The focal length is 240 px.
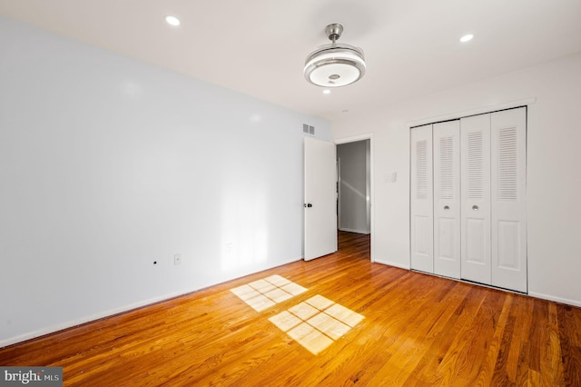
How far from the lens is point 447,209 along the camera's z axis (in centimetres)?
326

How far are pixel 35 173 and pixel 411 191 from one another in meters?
4.29

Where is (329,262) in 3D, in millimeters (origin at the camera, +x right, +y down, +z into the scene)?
(666, 1171, 3977)

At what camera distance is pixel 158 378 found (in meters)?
1.56

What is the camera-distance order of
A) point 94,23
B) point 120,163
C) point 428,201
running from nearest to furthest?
point 94,23 → point 120,163 → point 428,201

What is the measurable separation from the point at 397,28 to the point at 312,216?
9.45 ft

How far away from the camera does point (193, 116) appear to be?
2.89 m

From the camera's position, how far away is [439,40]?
2.17m

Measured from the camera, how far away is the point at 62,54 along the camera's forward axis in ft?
6.90

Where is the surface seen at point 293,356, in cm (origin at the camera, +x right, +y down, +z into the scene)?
(2, 121, 176)

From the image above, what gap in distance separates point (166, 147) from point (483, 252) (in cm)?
406

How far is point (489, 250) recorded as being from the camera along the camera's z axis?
116 inches

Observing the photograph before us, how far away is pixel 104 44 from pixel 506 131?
441cm

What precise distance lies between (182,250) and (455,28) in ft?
11.4

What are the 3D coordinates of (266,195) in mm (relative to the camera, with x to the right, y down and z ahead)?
(-374, 35, 3662)

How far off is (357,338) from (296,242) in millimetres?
2231

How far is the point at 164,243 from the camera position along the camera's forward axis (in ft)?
8.73

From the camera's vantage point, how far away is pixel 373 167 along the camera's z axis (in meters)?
3.99

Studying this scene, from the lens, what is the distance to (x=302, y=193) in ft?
13.8

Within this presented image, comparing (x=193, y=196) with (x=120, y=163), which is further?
(x=193, y=196)

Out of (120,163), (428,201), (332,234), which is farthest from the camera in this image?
(332,234)

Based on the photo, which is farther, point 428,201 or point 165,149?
point 428,201

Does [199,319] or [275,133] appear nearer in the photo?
[199,319]
